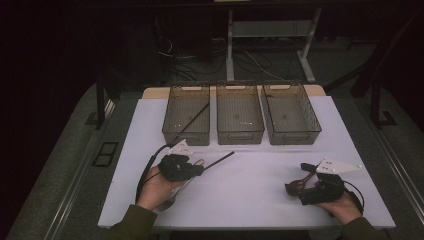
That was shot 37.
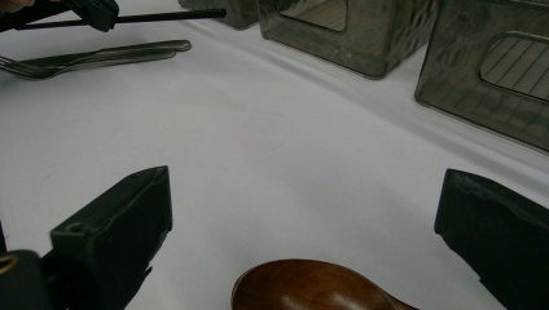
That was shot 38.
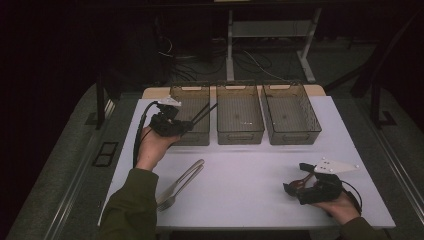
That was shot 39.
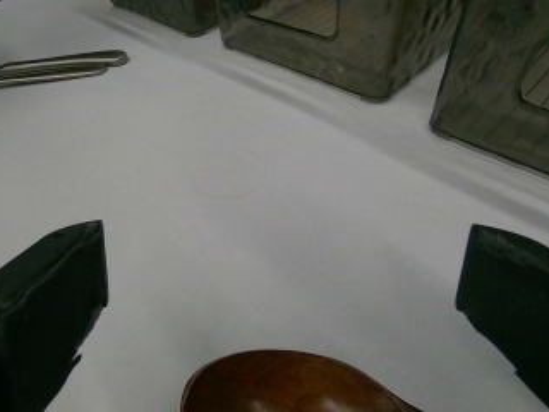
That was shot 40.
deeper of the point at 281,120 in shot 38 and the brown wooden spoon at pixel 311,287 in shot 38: the point at 281,120 in shot 38
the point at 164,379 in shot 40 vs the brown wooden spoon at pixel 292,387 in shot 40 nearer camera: the brown wooden spoon at pixel 292,387 in shot 40
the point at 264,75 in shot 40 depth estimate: 264 millimeters
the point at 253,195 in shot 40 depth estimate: 188 millimeters
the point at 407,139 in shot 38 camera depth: 182 millimeters
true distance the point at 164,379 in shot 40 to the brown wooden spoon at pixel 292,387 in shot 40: 50 millimeters
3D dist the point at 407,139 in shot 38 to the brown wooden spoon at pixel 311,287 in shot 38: 115 millimeters
